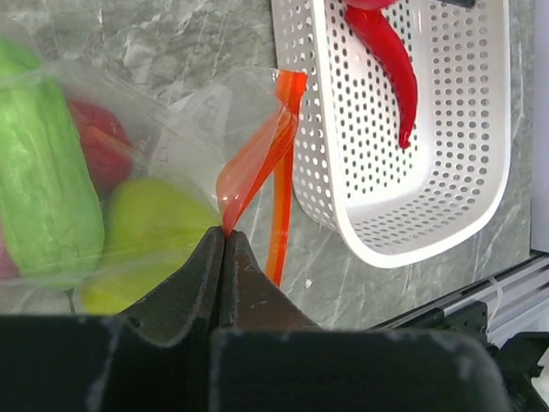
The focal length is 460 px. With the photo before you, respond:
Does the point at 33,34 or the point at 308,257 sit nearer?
the point at 33,34

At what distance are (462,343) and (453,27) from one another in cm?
50.6

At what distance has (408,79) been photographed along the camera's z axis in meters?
0.458

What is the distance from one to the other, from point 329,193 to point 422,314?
28.5cm

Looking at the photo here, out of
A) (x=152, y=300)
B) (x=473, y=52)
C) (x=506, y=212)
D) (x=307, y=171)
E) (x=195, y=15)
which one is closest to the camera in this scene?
(x=152, y=300)

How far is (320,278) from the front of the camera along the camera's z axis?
460 mm

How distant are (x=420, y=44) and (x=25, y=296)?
443mm

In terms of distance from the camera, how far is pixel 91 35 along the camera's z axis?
303mm

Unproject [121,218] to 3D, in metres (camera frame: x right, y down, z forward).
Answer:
(-0.087, 0.007, 0.257)

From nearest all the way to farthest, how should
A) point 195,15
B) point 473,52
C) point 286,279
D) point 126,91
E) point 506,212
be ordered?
point 126,91 < point 195,15 < point 286,279 < point 473,52 < point 506,212

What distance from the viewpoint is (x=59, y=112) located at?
0.224m

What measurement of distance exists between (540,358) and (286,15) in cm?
39.9

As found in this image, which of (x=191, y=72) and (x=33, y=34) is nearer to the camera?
(x=33, y=34)

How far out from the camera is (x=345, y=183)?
1.491 ft

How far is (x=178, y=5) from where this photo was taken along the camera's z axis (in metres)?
0.337

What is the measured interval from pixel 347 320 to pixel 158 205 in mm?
294

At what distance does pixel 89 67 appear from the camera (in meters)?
0.301

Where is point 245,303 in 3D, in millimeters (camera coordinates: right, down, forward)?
(-6, 18, 87)

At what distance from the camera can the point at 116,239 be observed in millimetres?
252

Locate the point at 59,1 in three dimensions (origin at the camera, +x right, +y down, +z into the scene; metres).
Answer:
(-0.142, -0.135, 0.289)

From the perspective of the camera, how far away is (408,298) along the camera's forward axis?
54.7 centimetres

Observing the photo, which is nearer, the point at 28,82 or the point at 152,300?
the point at 152,300

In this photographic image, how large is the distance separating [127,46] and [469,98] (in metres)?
0.344
